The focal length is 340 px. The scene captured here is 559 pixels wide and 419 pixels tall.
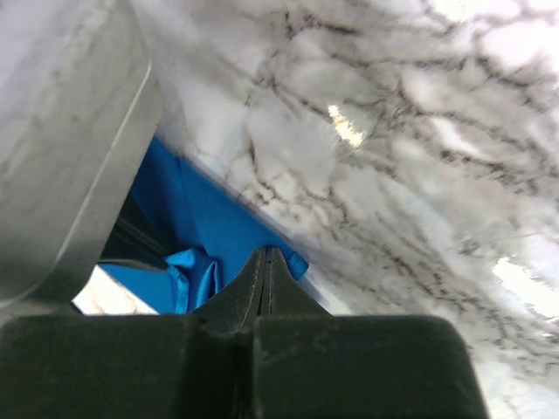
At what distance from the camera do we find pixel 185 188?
17.0 centimetres

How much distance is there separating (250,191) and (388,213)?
6.2 cm

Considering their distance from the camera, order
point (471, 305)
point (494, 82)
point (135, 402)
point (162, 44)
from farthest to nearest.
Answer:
point (162, 44) → point (471, 305) → point (494, 82) → point (135, 402)

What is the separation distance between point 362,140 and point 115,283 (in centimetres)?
21.3

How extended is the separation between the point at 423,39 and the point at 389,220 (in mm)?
61

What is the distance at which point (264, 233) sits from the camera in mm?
158

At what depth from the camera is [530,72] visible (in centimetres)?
9.3

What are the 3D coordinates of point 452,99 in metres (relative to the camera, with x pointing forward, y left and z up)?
(0.105, -0.052, 0.034)

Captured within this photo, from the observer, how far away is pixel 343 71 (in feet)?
0.385

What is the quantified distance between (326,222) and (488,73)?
0.075 meters

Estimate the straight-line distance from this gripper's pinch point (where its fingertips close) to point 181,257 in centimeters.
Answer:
5.4

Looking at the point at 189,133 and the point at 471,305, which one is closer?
the point at 471,305

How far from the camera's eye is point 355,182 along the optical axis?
0.130 meters

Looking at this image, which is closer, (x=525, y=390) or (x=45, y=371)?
(x=45, y=371)

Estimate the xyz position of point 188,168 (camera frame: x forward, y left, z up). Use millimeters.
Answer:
(168, 46, 21)

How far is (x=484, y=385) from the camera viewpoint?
0.442 feet

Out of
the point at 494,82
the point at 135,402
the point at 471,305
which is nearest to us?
the point at 135,402

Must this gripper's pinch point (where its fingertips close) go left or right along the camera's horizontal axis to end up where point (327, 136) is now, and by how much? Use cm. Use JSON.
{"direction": "right", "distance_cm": 2.3}

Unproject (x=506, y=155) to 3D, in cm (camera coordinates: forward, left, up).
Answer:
(10.3, -6.8, 1.7)

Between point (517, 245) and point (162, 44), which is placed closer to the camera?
point (517, 245)

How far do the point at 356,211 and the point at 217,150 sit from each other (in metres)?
0.069

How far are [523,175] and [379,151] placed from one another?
0.145ft

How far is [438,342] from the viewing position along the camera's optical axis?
0.032m

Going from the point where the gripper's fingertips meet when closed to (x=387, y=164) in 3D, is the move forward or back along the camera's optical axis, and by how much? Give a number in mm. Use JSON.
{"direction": "back", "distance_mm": 27}

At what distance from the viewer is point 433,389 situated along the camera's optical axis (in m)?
0.029

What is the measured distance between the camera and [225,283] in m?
0.171

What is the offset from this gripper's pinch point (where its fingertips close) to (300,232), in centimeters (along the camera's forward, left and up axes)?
(0.2, -1.4, 1.0)
